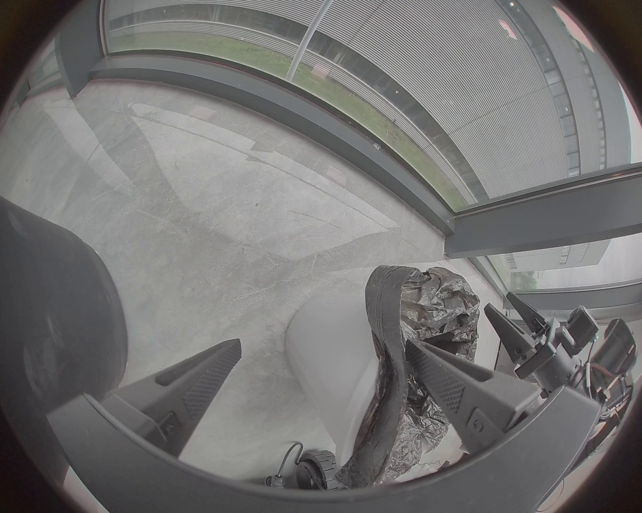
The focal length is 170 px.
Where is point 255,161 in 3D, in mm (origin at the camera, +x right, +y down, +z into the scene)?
(-129, -185, 299)

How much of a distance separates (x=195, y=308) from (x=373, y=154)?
49.6 centimetres

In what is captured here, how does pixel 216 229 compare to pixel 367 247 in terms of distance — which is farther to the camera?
pixel 367 247

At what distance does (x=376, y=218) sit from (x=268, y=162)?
0.925ft

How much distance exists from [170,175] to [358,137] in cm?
40.8

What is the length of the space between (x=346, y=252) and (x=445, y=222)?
40.0 cm

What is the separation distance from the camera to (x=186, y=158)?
0.237 meters

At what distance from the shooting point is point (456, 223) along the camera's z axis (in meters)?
0.515

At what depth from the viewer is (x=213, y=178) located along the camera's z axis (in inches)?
10.42

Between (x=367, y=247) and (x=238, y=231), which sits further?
(x=367, y=247)

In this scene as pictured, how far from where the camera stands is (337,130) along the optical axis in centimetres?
33.9

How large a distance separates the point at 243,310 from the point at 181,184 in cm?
24.7

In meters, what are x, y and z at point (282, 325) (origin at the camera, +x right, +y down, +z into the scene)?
(-0.072, 0.128, 0.301)

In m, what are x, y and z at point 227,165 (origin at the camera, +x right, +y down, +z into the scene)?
(-0.174, -0.168, 0.276)

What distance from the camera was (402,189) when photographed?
0.435 meters

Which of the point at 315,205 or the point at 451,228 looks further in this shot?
the point at 451,228

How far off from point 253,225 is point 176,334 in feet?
0.766

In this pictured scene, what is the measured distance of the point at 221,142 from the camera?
0.883ft

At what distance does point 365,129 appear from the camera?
369mm

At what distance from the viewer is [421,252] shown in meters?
0.492

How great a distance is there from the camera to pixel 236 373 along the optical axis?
256mm
